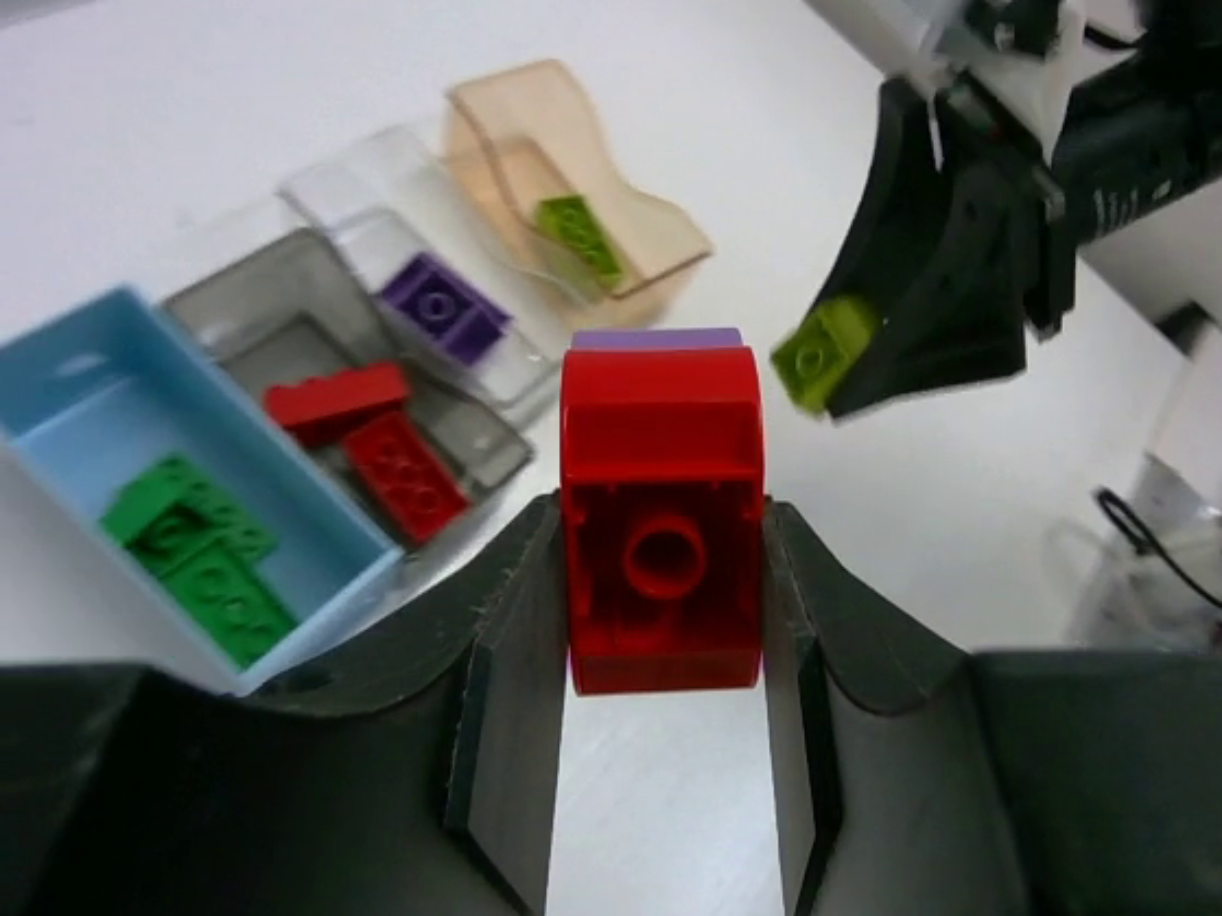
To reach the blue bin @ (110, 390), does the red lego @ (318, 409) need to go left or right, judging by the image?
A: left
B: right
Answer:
A: left
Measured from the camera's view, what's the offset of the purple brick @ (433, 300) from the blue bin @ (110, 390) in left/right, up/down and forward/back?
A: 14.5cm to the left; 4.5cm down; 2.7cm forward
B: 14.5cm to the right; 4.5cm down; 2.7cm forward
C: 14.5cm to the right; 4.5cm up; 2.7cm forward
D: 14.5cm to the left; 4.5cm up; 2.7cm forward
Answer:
C: 14.5cm to the right; 4.5cm up; 2.7cm forward
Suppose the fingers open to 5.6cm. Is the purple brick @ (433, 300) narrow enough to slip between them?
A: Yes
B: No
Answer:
A: Yes
